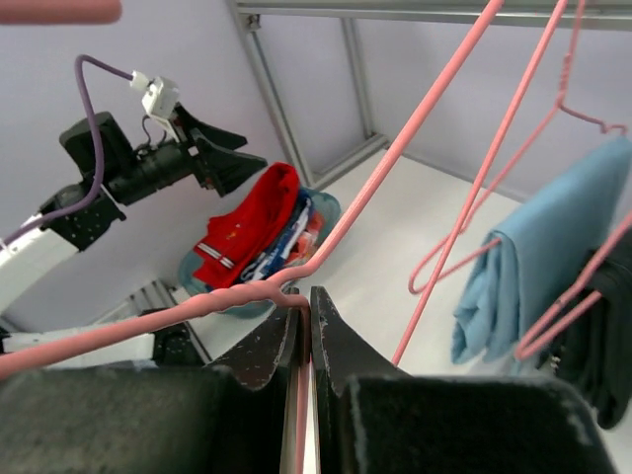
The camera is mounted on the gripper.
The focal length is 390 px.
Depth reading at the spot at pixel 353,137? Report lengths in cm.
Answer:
114.7 cm
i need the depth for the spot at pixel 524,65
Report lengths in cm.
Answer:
68.6 cm
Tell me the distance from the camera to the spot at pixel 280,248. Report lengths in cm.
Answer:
71.1 cm
